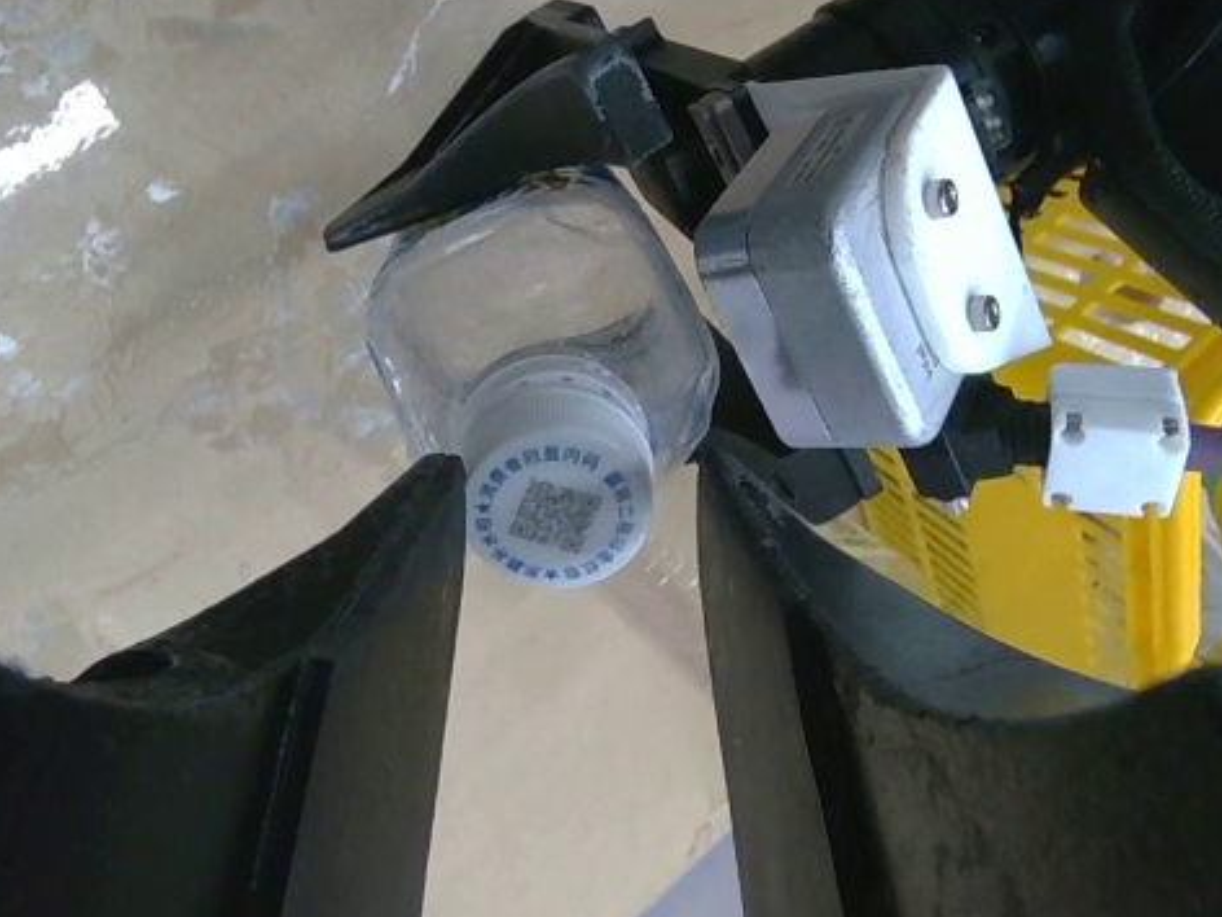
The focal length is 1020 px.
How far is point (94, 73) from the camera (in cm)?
34.0
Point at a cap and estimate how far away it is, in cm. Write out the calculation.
Position in the image: (557, 452)
Opposite edges: (556, 356), (556, 586)
Size in pixels = 586 - 356 = 230 px
Actual size ≈ 3.6 cm
Distance from the camera = focal length · actual size / size in pixels = 1020 · 3.6 / 230 = 16.0 cm
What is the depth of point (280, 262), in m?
0.40
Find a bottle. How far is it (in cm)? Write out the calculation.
Position in the image: (534, 330)
Opposite edges: (418, 449), (694, 311)
Size in pixels = √((694 - 418)² + (449 - 311)²) = 309 px
Actual size ≈ 5.7 cm
Distance from the camera = focal length · actual size / size in pixels = 1020 · 5.7 / 309 = 18.8 cm
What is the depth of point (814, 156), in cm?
14.9
